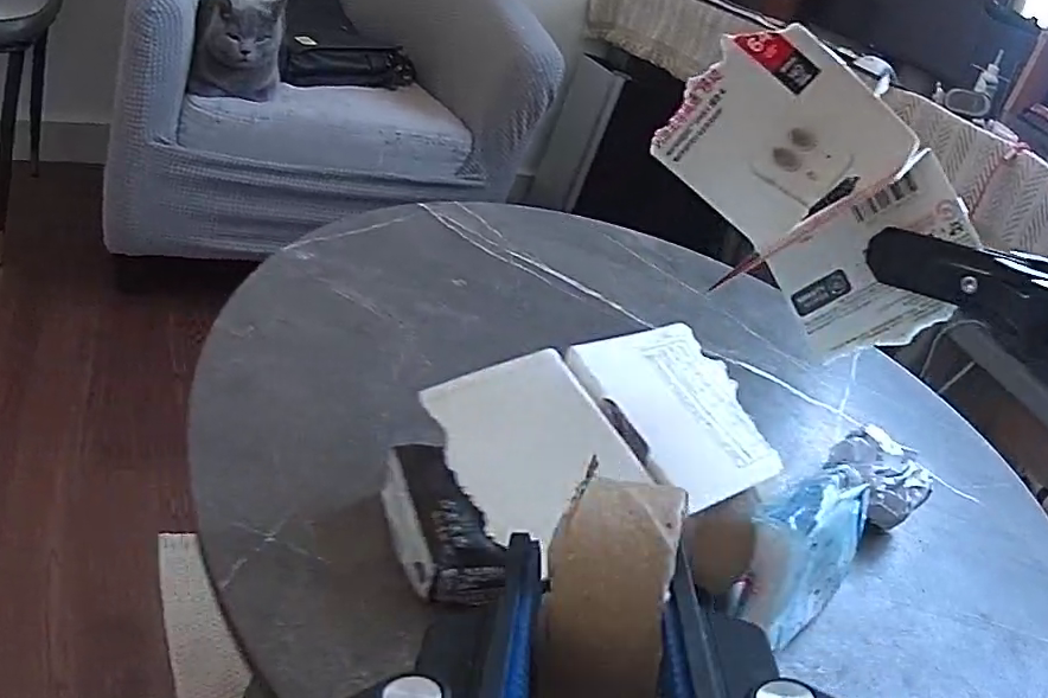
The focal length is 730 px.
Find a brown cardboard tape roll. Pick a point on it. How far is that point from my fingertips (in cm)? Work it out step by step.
Where the fingertips would meet: pixel (592, 564), depth ≈ 13.1 cm
Brown cardboard tape roll: pixel (609, 597), depth ≈ 10.2 cm
Forward = object depth - fingertip depth = 10.2 - 13.1 = -2.9 cm
Right of the fingertips ≈ 0.3 cm
Down from the fingertips ≈ -0.2 cm
Distance = √(forward² + right² + down²) = √((-2.9)² + 0.3² + (-0.2)²) = 2.9 cm
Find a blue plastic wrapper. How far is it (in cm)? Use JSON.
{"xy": [820, 538], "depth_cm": 21.1}
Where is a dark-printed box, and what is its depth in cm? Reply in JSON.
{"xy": [441, 538], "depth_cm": 19.9}
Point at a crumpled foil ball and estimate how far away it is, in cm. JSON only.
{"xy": [892, 485], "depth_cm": 31.3}
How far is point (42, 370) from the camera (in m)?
0.83
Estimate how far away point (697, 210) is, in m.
1.87
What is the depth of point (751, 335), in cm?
46.1
